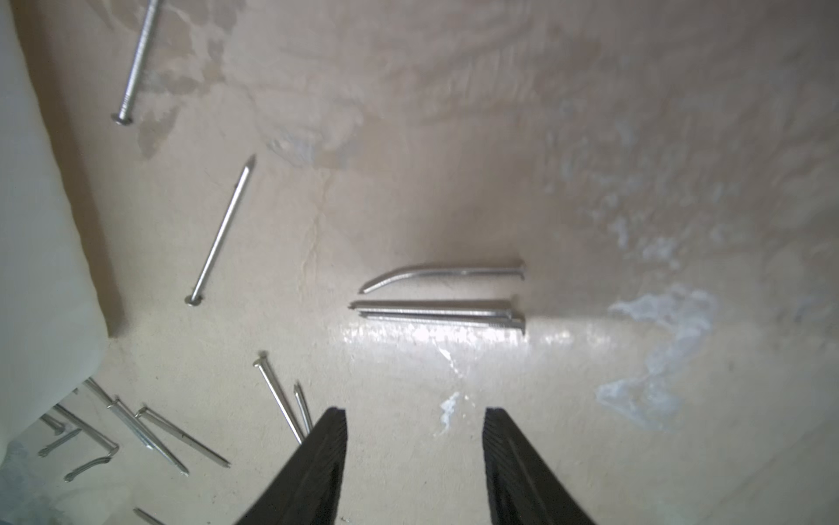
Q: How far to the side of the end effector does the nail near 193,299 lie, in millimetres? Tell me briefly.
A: Should be 127 mm to the left.
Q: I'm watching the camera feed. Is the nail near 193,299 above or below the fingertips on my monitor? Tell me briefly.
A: In the picture, the nail near 193,299 is above the fingertips.
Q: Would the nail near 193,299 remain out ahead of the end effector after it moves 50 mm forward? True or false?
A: True
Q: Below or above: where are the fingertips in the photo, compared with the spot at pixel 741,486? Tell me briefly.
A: The fingertips appear above the spot at pixel 741,486 in the photo.
